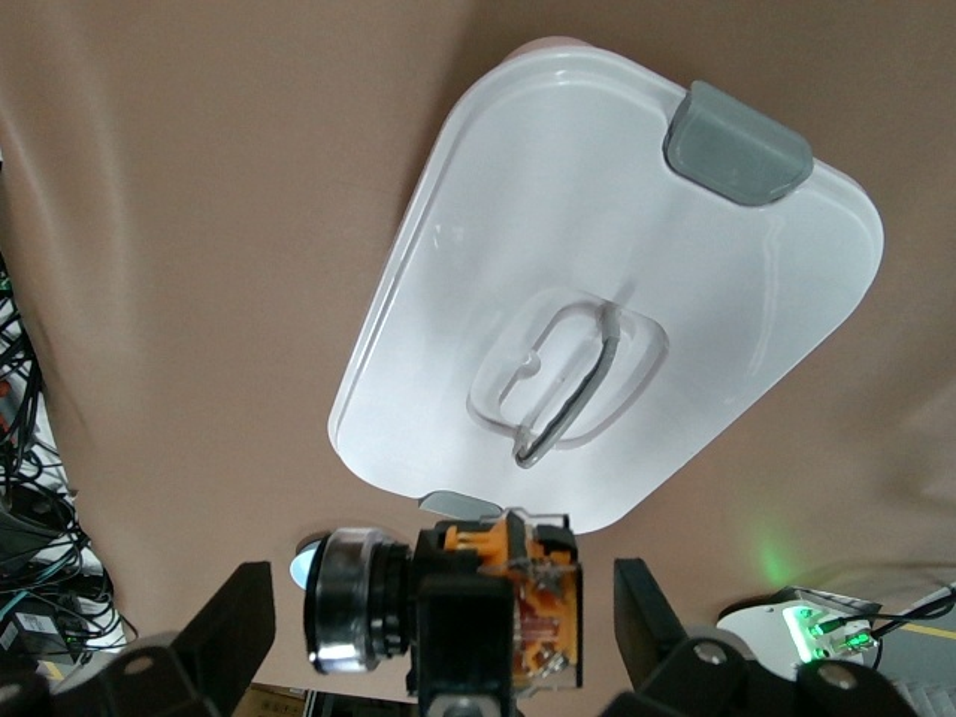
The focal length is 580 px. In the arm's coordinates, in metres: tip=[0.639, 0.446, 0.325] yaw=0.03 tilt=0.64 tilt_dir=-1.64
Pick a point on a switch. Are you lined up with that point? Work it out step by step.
Switch: at (493, 599)
Where the gripper would land if it went straight down: (443, 571)
Gap right in the picture: about 0.015 m
Gap up in the picture: about 0.001 m
Picture right, in the arm's axes = (cos(yaw), sin(yaw)) = (cos(0.03), sin(0.03)) = (1.000, 0.030)
Picture up, in the arm's axes = (-sin(yaw), cos(yaw)) = (-0.030, 1.000)
Move = gap right * picture right + gap up * picture up = 0.015 * (1.000, 0.030) + 0.001 * (-0.030, 1.000) = (0.015, 0.001) m
Target = tip + move = (0.639, 0.446) + (0.015, 0.001) = (0.654, 0.447) m
Length of the move = sqrt(0.015^2 + 0.001^2) = 0.015 m
Lined up (within 0.02 m)? 0.015 < 0.02, so yes
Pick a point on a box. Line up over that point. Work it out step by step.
Box: at (598, 269)
Where the gripper would land if it went straight down: (443, 571)
Gap right in the picture: about 0.060 m
Gap up in the picture: about -0.011 m, after correcting for the viewing angle (in raw pixels, the point is above the landing spot)
Picture right, in the arm's axes = (cos(yaw), sin(yaw)) = (cos(0.03), sin(0.03)) = (1.000, 0.030)
Picture up, in the arm's axes = (-sin(yaw), cos(yaw)) = (-0.030, 1.000)
Move = gap right * picture right + gap up * picture up = 0.060 * (1.000, 0.030) + (-0.011) * (-0.030, 1.000) = (0.060, -0.009) m
Target = tip + move = (0.639, 0.446) + (0.060, -0.009) = (0.699, 0.437) m
Length of the move = sqrt(0.060^2 + (-0.009)^2) = 0.061 m
Lined up to begin with (within 0.02 m)? 0.061 >= 0.02, so no
